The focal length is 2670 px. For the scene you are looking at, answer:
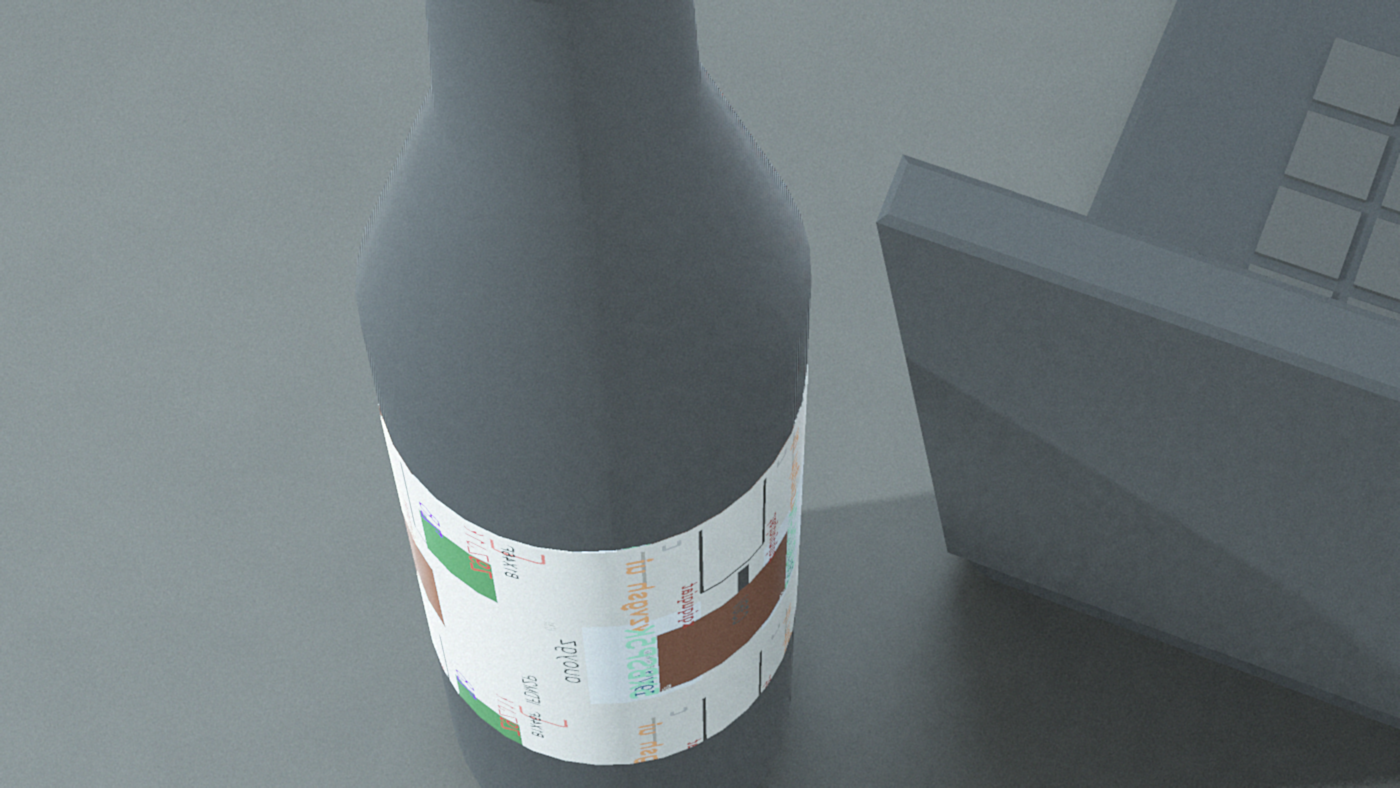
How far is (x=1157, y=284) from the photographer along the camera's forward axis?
275mm

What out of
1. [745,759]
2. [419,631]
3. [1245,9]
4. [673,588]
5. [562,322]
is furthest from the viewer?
[1245,9]

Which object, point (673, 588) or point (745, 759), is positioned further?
point (745, 759)

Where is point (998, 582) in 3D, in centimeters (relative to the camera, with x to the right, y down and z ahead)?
(5.4, 3.4, 48.1)

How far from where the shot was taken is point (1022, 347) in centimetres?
31.0

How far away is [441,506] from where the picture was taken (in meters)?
0.36

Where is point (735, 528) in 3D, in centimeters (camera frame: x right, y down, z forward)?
(0.5, 1.8, 36.7)

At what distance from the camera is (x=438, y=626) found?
0.41 m

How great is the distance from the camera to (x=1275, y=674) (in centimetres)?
46.6

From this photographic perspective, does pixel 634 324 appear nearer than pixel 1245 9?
Yes

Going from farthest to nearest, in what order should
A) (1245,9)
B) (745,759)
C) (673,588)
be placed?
(1245,9) > (745,759) > (673,588)

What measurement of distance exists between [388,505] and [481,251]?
179 mm

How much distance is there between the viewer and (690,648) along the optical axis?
0.39 metres

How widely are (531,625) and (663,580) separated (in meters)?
0.02

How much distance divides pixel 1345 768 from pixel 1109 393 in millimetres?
173

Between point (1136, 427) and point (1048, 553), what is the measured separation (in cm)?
11.2

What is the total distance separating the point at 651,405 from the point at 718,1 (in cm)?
23.0

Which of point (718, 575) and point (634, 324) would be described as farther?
point (718, 575)

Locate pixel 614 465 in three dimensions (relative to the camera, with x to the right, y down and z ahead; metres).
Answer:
(-0.011, 0.009, 0.336)

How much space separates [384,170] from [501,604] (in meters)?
0.17

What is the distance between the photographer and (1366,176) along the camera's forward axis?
508 mm

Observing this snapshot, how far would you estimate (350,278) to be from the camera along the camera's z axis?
514 millimetres

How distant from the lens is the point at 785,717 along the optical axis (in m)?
0.46
